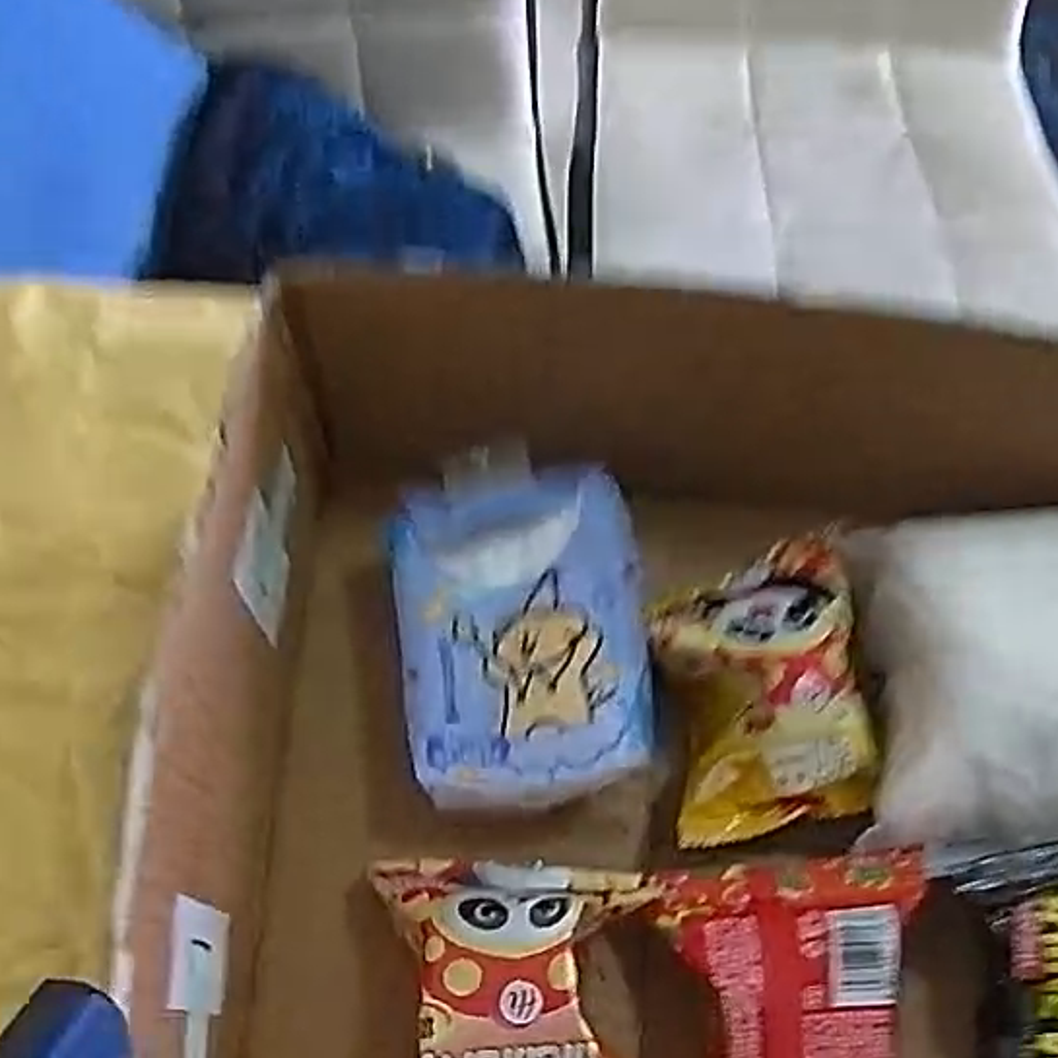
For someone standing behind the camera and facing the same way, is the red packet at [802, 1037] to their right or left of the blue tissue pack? right
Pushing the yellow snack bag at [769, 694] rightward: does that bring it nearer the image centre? no
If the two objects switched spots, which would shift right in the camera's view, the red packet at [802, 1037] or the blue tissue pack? the blue tissue pack
